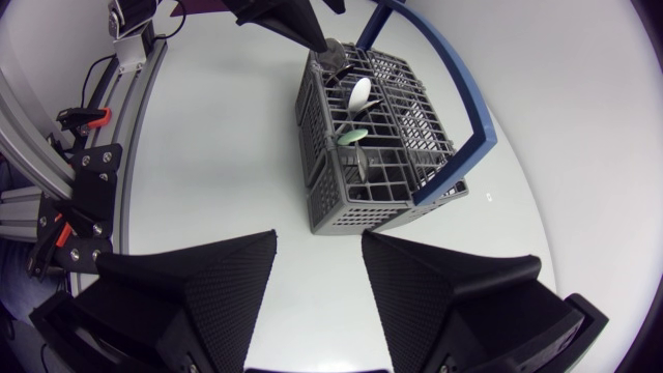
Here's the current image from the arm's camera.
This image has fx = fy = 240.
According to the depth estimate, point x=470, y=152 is 14.0 cm from the camera.
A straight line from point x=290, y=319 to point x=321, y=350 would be 5.3 cm long.
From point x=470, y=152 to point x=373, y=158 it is 8.8 cm.
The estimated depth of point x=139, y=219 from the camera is 22.2 cm.
